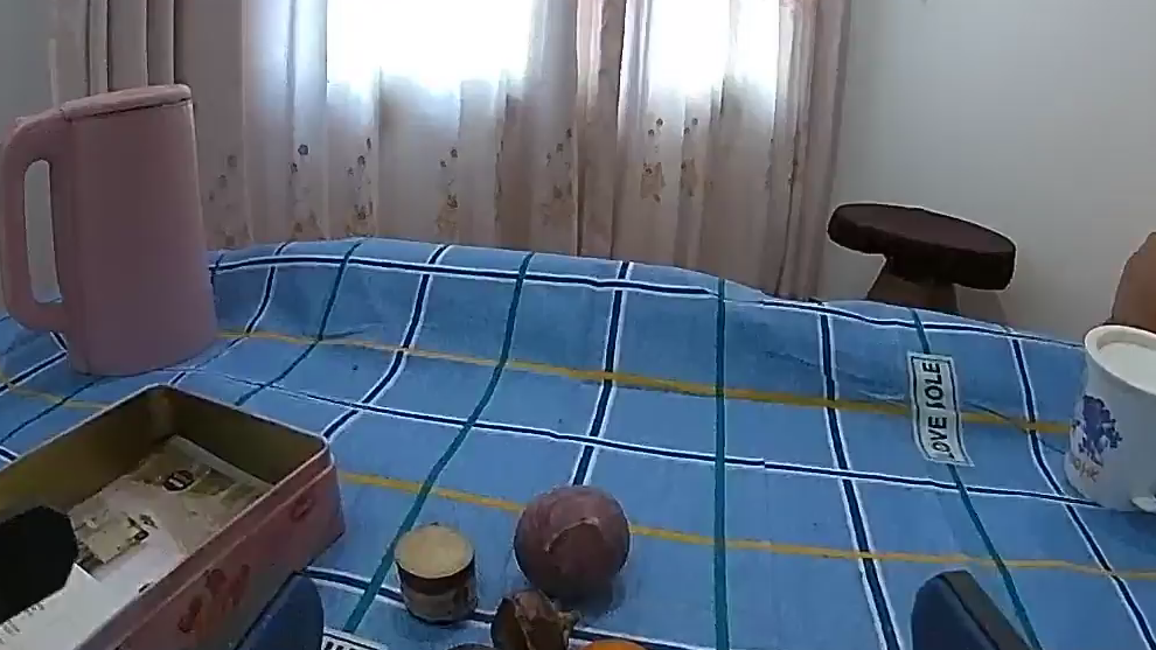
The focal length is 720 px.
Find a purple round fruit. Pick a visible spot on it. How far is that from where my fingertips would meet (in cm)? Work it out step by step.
Where the fingertips would meet: at (620, 565), depth ≈ 12.9 cm
Purple round fruit: at (570, 536), depth ≈ 28.7 cm
Ahead = object depth - fingertip depth = 28.7 - 12.9 = 15.8 cm
Right of the fingertips ≈ -1.9 cm
Down from the fingertips ≈ 3.2 cm
Distance = sqrt(ahead^2 + right^2 + down^2) = sqrt(15.8^2 + (-1.9)^2 + 3.2^2) = 16.2 cm
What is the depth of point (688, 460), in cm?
42.0
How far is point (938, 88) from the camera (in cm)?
224.4
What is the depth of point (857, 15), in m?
2.332
